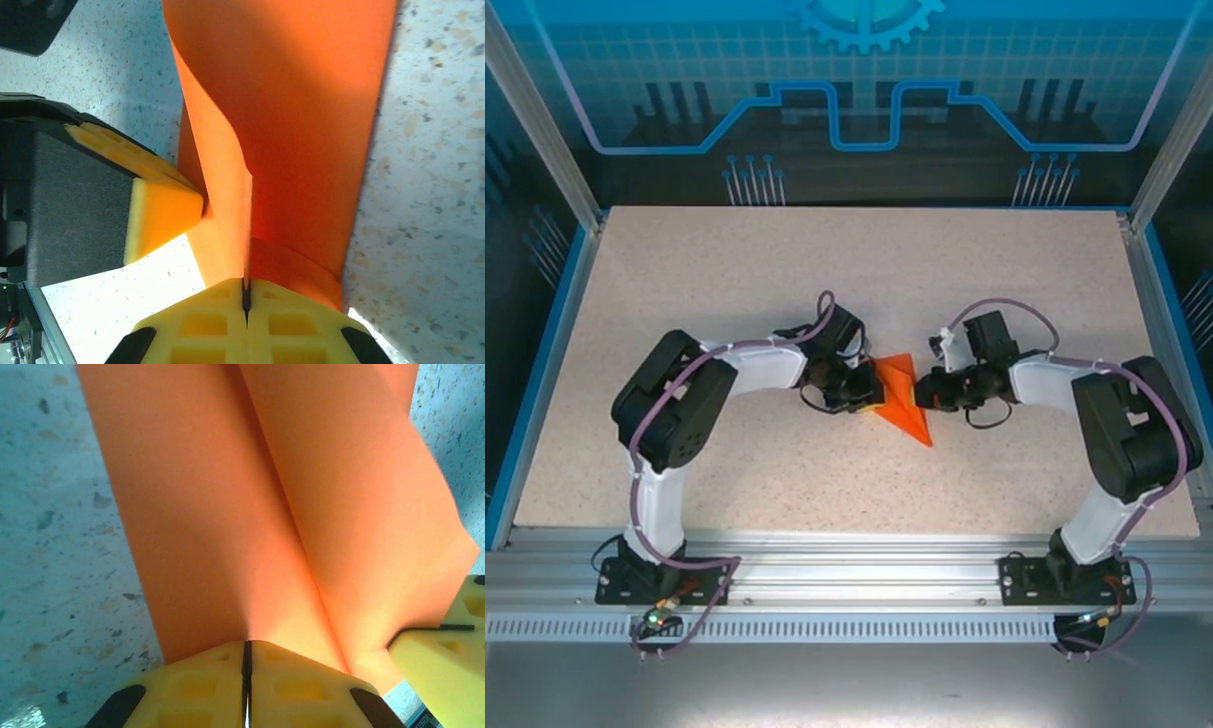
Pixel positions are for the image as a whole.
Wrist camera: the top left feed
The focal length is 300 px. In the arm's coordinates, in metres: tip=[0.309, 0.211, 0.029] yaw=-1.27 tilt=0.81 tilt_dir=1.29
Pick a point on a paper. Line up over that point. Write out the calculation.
Paper: at (303, 113)
Spot straight below the gripper: (282, 278)
Offset right in the picture ≈ 0.006 m
Offset up in the picture ≈ 0.059 m
Picture right, in the arm's axes = (cos(yaw), sin(yaw)) = (cos(-1.27), sin(-1.27)) = (0.296, -0.955)
Picture up, in the arm's axes = (-sin(yaw), cos(yaw)) = (0.955, 0.296)
Move = offset right × picture right + offset up × picture up = 0.006 × (0.296, -0.955) + 0.059 × (0.955, 0.296) = (0.058, 0.012) m
Goal = tip + move = (0.309, 0.211) + (0.058, 0.012) = (0.367, 0.223) m
Length of the move = √(0.058² + 0.012²) = 0.059 m
Lined up before the move (within 0.02 m)? 0.059 ≥ 0.02, so no
